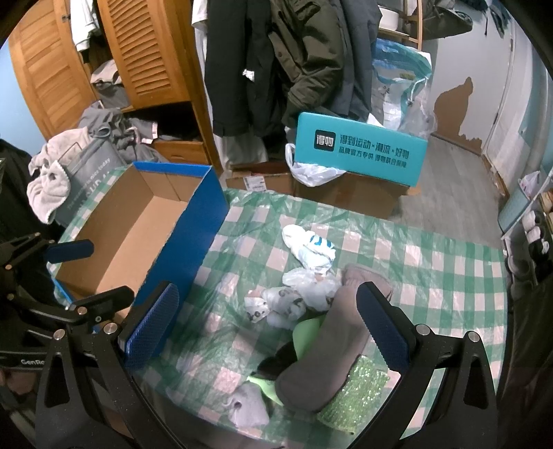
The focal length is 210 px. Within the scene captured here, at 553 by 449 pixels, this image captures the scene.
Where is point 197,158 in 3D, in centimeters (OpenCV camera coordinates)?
(-33.0, -30.5, 93.4)

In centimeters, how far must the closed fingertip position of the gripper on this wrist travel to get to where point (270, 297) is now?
15.5

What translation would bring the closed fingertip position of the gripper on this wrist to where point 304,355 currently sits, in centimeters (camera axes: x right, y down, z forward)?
(4.2, 11.7, 8.2)

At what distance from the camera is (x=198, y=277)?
0.338 meters

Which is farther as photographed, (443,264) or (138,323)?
(443,264)

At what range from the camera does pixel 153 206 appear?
456 mm

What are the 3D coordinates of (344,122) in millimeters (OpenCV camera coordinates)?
(184, -243, 448)

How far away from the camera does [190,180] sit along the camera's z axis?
373 mm

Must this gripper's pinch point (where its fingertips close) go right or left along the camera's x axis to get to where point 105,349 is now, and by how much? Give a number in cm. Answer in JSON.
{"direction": "left", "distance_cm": 5.8}

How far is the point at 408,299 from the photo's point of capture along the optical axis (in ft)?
0.924

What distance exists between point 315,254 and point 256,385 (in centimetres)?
19.9

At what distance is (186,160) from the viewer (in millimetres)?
968

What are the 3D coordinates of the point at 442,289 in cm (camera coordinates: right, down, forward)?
(31.0, 11.8, 27.1)

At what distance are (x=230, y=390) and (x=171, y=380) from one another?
0.295 ft

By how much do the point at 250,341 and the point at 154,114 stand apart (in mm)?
1194

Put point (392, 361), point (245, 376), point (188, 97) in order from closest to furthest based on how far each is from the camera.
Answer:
point (392, 361)
point (245, 376)
point (188, 97)

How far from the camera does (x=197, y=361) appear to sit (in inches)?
9.72

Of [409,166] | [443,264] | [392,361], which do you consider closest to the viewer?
[392,361]

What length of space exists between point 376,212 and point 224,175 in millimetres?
717

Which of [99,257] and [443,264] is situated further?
[99,257]

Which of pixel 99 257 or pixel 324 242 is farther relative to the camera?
pixel 99 257

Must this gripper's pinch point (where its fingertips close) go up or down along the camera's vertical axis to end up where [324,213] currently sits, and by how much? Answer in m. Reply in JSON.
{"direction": "up", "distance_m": 0.054}

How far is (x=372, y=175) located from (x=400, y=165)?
83 millimetres

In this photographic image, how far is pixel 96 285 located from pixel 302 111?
24.59 inches

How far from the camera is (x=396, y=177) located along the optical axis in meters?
0.481

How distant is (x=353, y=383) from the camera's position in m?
0.195

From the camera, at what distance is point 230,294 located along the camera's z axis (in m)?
0.305
